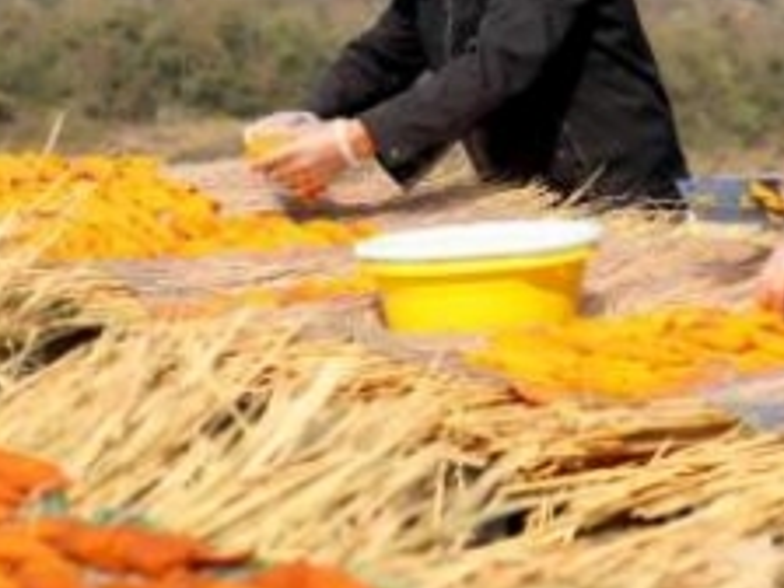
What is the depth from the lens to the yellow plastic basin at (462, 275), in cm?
336.9
